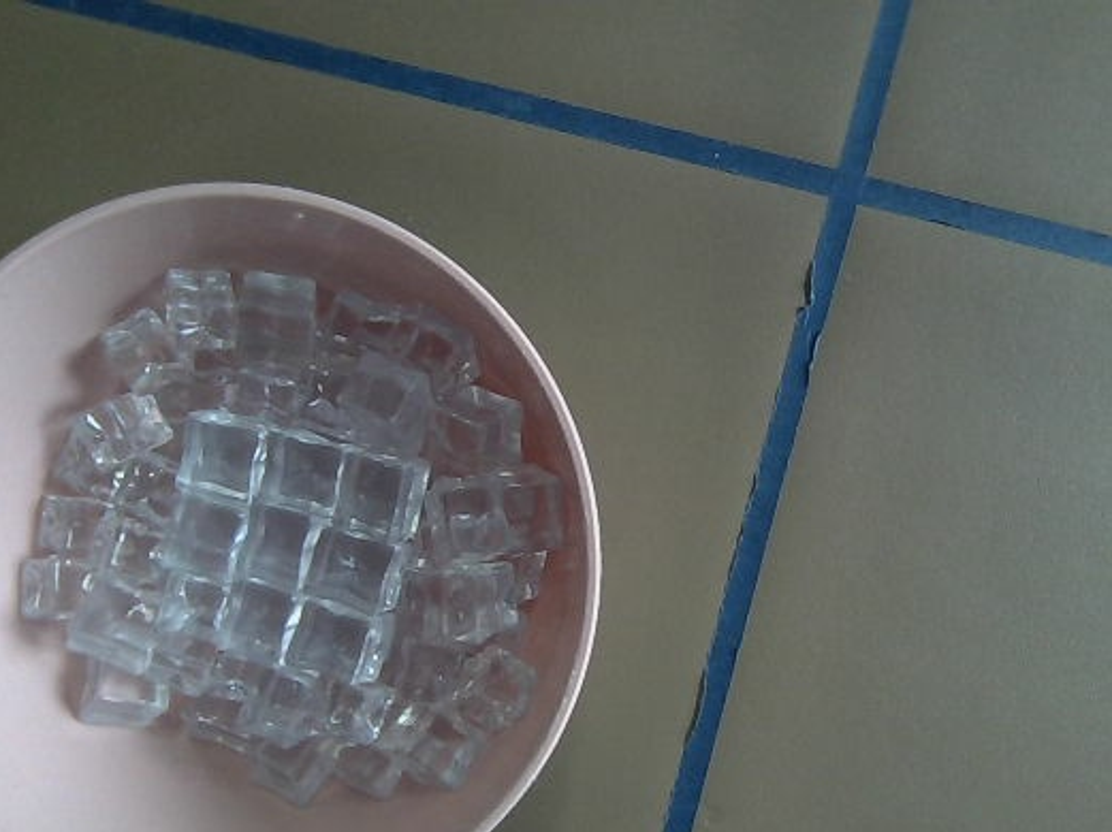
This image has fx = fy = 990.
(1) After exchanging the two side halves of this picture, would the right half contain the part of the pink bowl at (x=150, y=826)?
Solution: Yes
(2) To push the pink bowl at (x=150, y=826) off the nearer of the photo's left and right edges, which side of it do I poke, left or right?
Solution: Right
